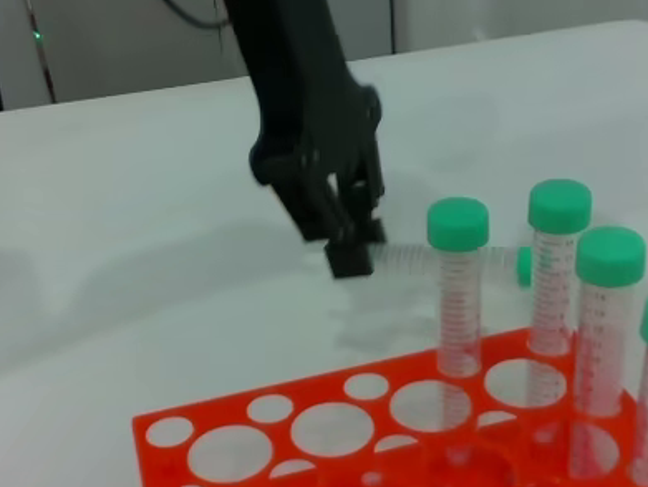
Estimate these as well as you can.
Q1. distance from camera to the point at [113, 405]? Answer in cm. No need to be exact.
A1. 47 centimetres

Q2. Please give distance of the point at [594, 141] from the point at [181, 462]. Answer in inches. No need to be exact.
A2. 17 inches

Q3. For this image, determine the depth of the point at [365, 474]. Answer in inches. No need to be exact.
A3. 14 inches

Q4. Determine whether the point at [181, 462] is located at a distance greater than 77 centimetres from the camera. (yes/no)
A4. No

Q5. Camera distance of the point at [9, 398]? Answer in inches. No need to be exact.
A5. 19 inches

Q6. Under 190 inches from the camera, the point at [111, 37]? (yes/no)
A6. Yes

